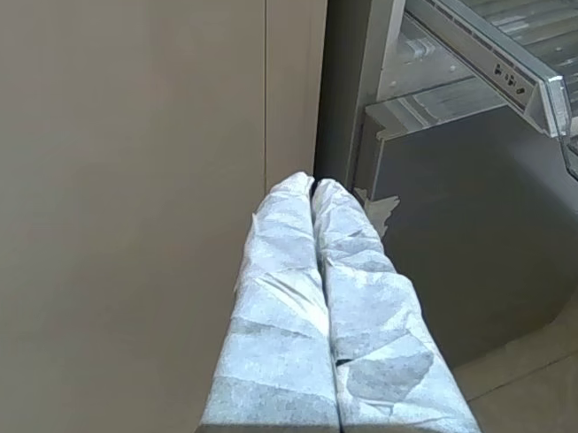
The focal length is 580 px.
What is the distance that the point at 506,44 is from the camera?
1.838 feet

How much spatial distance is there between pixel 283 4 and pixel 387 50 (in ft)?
0.446

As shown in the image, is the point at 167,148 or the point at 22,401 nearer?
the point at 167,148

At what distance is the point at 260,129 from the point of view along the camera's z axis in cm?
65.0

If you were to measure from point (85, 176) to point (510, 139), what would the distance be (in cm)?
49.3

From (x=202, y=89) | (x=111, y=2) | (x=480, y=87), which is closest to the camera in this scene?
(x=111, y=2)

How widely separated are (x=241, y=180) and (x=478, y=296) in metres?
0.556

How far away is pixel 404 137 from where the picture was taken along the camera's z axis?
24.80 inches

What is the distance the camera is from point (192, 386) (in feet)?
3.253

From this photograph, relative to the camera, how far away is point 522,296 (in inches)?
45.19

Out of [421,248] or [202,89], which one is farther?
[421,248]

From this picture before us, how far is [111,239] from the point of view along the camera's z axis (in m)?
0.660

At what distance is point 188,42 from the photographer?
1.741 ft

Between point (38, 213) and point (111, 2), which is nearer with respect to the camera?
point (111, 2)

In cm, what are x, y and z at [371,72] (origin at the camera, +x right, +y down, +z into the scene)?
(8.6, -15.5, 64.0)

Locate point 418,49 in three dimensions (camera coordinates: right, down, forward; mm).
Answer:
(140, -186, 660)

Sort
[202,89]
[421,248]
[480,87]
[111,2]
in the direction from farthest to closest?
[421,248], [480,87], [202,89], [111,2]

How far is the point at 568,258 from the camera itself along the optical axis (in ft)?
3.660

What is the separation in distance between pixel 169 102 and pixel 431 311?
0.616 metres

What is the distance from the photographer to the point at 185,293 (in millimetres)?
795

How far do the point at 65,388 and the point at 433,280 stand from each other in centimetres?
56.9

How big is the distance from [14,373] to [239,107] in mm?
465

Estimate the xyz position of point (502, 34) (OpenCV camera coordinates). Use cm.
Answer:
(20.4, -17.6, 58.1)
